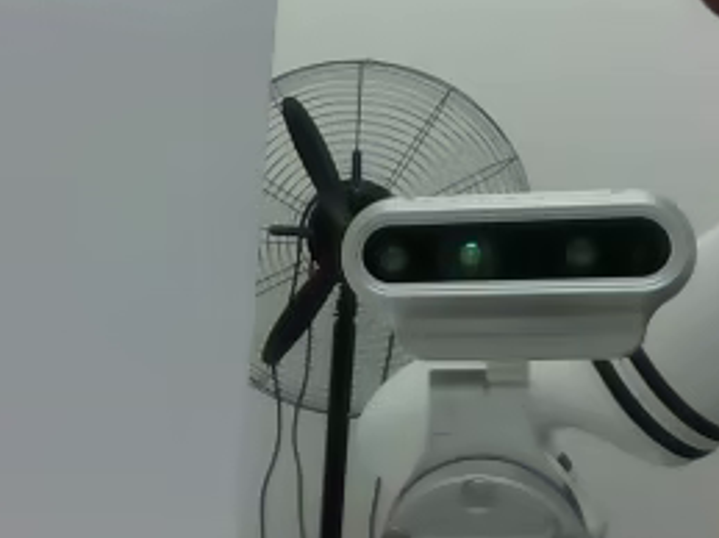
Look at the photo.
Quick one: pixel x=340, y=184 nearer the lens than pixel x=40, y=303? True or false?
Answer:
false
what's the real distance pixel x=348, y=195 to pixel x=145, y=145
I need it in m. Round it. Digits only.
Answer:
1.89
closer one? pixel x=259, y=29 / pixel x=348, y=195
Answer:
pixel x=259, y=29
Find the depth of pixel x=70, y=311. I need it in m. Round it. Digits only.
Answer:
0.84
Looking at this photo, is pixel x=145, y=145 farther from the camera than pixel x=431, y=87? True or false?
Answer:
false
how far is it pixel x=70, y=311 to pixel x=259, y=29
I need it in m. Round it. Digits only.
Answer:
0.17
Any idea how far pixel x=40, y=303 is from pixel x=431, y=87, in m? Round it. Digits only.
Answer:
2.06
